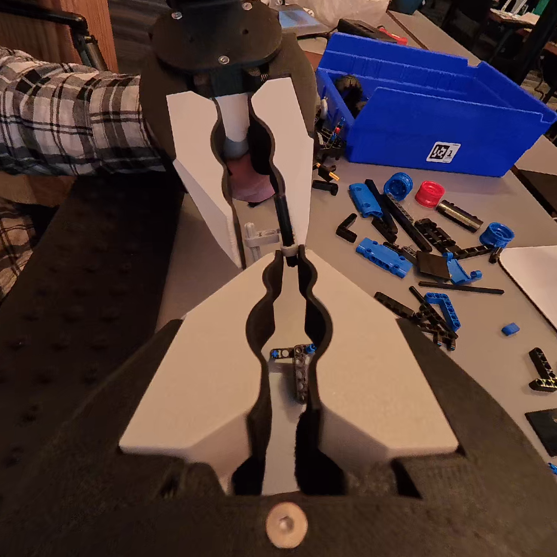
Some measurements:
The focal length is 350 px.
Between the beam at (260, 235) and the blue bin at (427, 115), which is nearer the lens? The beam
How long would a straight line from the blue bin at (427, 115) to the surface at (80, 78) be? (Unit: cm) Roughly 38.2 cm
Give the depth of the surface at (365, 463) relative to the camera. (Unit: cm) Roughly 6.6 cm
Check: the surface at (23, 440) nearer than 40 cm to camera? Yes
